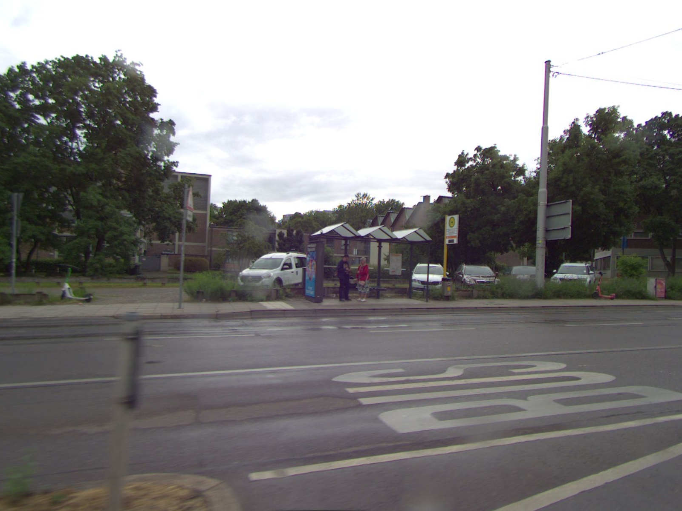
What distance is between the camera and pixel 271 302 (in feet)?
45.9

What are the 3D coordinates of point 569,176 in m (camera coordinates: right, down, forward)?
(15.93, -5.28, 30.05)

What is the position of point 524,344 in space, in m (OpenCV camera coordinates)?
(3.57, 1.67, 8.35)

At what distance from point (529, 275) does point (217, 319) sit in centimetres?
1491

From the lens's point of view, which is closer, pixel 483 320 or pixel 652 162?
pixel 483 320

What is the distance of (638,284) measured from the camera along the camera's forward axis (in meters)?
21.4

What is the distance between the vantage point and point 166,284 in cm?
2250

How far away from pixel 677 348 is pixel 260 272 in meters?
13.0

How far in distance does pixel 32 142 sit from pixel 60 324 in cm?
2762

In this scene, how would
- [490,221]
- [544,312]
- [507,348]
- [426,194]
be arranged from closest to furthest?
1. [507,348]
2. [544,312]
3. [490,221]
4. [426,194]

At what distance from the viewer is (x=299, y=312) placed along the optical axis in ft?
42.4

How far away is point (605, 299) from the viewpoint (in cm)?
1818

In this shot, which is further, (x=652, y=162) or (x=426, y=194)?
(x=426, y=194)

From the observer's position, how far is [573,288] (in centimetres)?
2040

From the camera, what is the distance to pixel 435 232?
137 ft

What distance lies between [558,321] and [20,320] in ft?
46.9

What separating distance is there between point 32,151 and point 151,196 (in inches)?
363

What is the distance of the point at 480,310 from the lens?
15.0 meters

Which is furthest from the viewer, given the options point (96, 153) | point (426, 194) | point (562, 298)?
point (426, 194)

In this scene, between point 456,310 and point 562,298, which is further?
point 562,298

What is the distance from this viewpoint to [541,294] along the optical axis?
63.9 feet

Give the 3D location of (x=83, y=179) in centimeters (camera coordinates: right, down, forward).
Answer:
(-2008, -572, 3190)

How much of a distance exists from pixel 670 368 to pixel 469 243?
3507 centimetres
